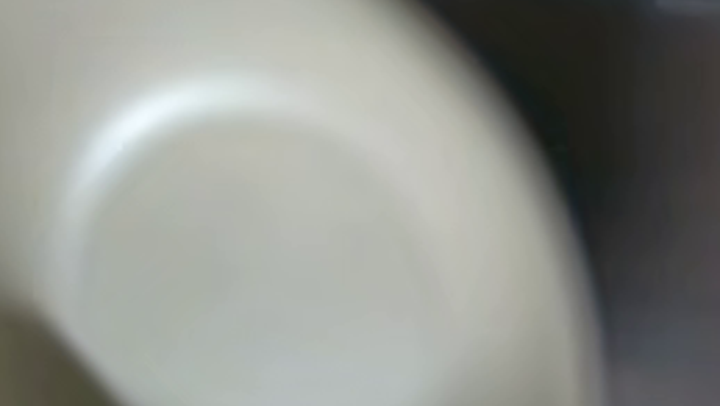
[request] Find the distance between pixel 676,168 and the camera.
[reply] 22.8 cm.
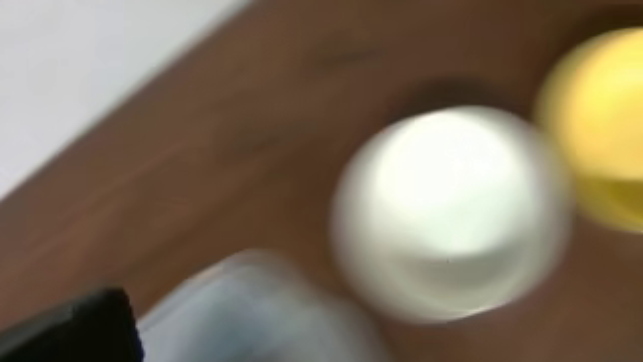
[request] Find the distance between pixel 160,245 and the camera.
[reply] 49.5 cm.
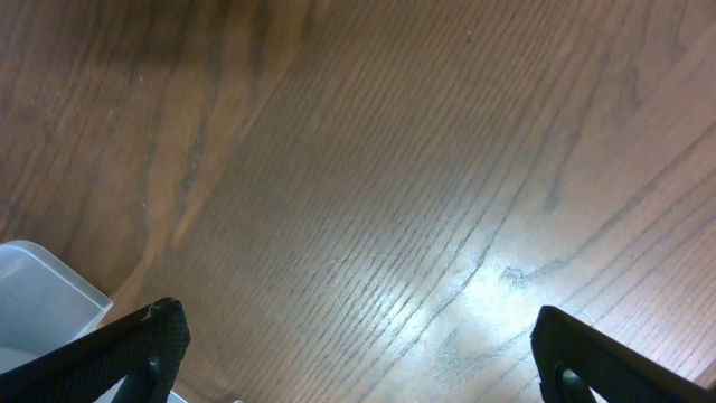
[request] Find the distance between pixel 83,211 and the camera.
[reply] 21.3 cm.
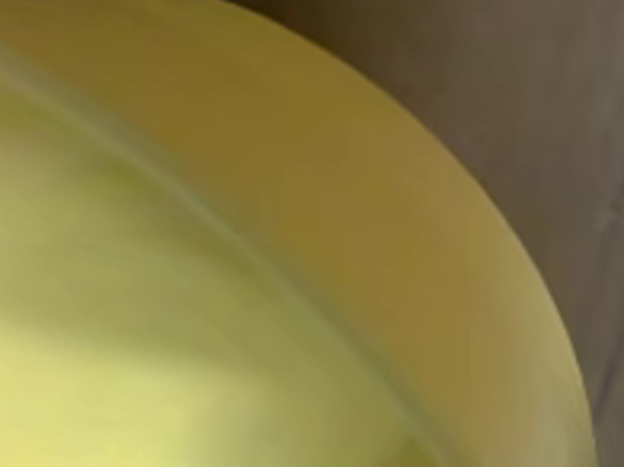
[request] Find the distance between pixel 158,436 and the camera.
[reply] 14.8 cm.
